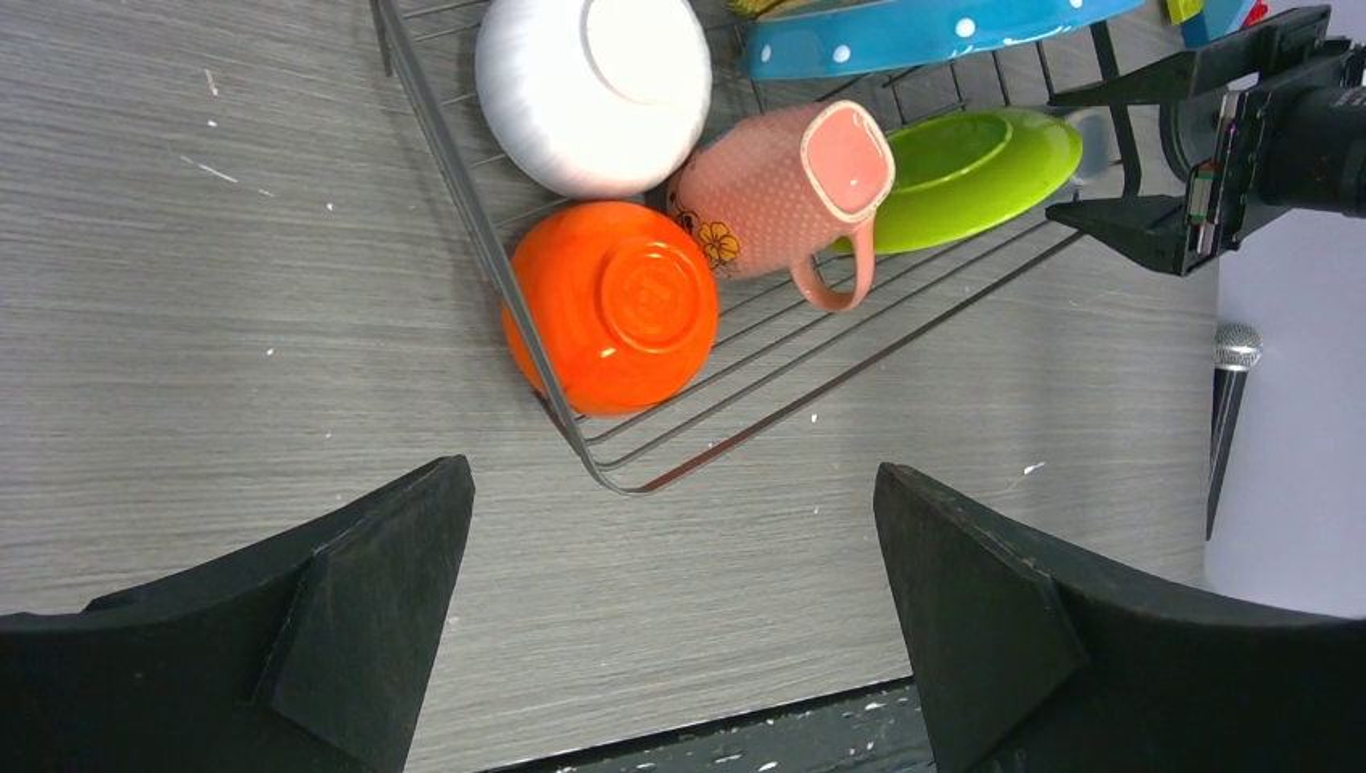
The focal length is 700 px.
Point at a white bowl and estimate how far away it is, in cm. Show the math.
Position in the image: (590, 65)
Opposite edges: (480, 99), (709, 99)
Apparent size = 709 − 480 = 229 px
Real size ≈ 10.6 cm
Depth = focal length × real size ÷ apparent size = 700 × 10.6 ÷ 229 = 32.4 cm
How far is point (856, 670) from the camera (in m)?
0.487
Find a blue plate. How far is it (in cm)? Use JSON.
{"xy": [817, 39], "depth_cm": 31.2}
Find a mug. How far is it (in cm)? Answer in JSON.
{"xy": [780, 189], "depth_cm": 31.5}
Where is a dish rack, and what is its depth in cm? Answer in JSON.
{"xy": [780, 338], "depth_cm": 44.9}
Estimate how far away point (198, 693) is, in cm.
6.5
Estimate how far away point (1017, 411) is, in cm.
56.2
